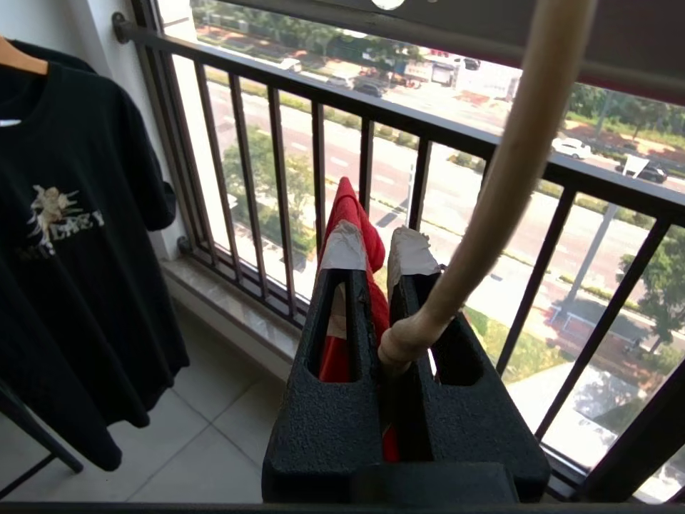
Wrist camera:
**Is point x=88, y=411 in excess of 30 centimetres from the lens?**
yes

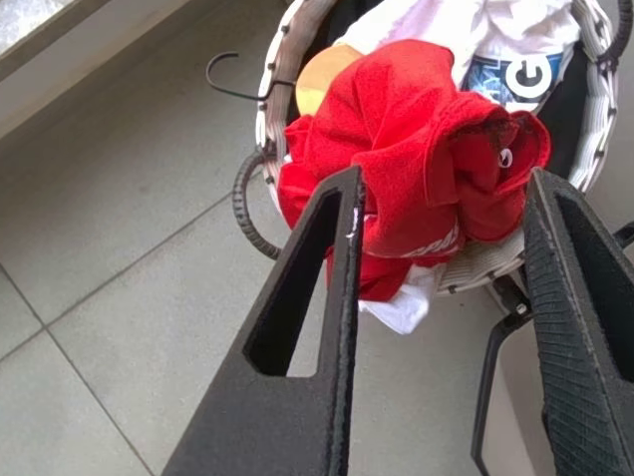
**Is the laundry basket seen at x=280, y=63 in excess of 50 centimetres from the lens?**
yes

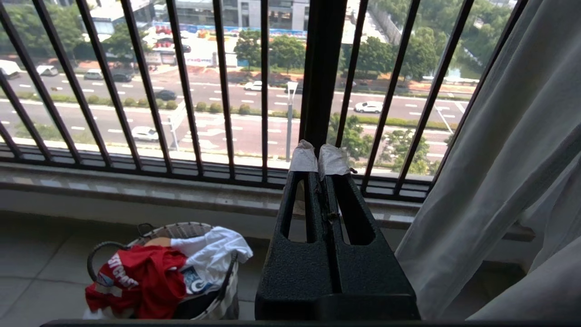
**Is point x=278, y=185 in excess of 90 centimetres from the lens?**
yes

